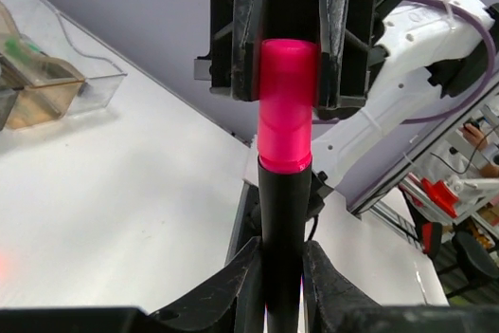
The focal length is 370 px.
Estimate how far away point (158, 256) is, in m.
0.43
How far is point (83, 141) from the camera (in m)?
0.47
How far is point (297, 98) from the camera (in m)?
0.10
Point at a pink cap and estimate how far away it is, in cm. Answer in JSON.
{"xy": [289, 61], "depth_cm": 9.1}
